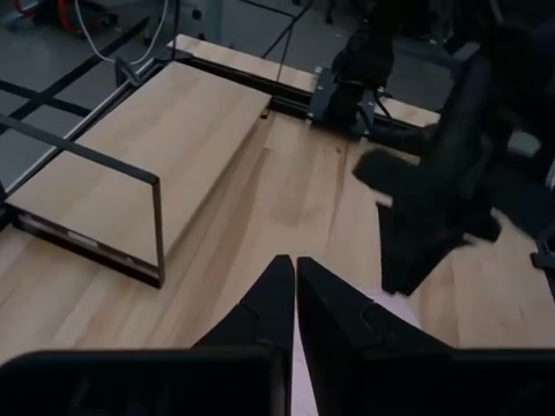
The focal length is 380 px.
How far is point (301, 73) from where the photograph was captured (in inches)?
33.13

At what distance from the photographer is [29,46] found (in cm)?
218.6

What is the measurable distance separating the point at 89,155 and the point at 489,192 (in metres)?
0.321

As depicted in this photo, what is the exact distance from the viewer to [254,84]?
749 millimetres

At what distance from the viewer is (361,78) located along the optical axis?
0.647 metres

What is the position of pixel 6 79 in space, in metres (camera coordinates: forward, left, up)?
(1.944, 1.467, 0.698)

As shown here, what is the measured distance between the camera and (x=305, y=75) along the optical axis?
83.8cm

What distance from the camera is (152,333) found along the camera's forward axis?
0.394 meters

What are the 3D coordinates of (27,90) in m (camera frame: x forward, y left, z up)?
(1.918, 1.332, 0.625)

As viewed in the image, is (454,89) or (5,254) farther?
(5,254)

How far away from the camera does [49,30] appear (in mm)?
2357

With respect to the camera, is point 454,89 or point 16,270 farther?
point 16,270

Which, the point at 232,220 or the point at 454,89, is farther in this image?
the point at 232,220

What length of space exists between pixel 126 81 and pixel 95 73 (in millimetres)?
1777

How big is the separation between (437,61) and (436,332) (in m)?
2.497

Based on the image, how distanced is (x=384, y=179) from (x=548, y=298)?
1.487 feet

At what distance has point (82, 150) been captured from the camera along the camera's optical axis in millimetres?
304

